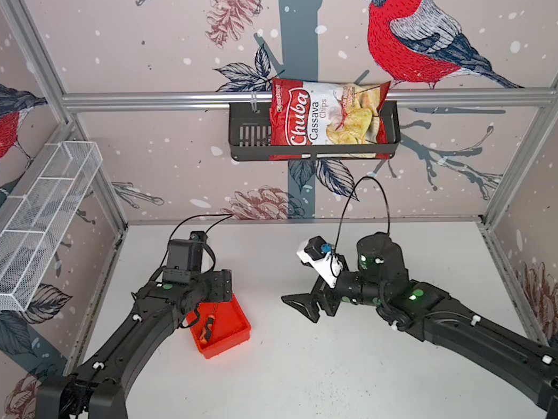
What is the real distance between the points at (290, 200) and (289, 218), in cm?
6.7
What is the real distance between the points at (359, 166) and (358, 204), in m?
0.140
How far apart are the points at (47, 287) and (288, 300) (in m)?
0.604
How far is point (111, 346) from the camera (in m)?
0.510
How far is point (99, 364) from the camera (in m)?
0.471
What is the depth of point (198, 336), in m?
0.937
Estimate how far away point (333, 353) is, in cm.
95.0
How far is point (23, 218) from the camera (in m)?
0.775
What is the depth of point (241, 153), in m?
0.938
